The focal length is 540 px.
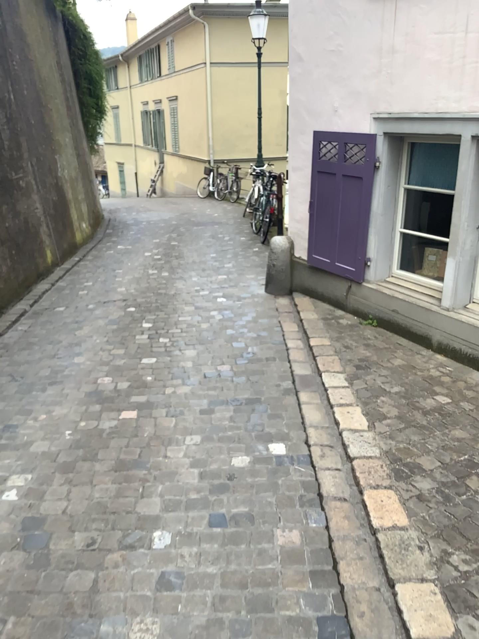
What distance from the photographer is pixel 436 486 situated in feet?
7.60

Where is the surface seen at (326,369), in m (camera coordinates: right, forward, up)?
(0.58, 3.50, -0.37)

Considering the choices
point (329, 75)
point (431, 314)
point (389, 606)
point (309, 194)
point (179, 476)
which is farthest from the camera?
point (309, 194)

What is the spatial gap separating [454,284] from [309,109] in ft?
6.53

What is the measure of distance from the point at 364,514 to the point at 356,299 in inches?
97.7

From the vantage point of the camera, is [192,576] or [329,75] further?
[329,75]

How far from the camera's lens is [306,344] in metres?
3.95

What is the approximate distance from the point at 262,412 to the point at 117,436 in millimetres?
811

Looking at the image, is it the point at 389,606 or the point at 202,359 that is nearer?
the point at 389,606

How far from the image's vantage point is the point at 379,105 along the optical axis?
150 inches

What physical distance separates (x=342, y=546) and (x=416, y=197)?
285 centimetres

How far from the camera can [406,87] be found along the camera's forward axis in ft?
11.8

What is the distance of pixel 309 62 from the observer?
452 centimetres

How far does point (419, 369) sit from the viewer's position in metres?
3.50

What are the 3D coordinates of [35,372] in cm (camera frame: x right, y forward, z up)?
(-141, 370, -41)

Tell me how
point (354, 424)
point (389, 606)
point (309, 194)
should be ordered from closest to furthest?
point (389, 606), point (354, 424), point (309, 194)

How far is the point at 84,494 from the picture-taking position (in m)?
2.35

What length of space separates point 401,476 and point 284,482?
519mm

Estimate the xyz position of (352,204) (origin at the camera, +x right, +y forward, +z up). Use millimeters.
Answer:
(904, 4273, 860)

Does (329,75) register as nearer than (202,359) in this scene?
No

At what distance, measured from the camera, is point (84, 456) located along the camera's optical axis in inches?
104

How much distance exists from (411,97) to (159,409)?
2604mm

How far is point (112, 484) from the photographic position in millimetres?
2410
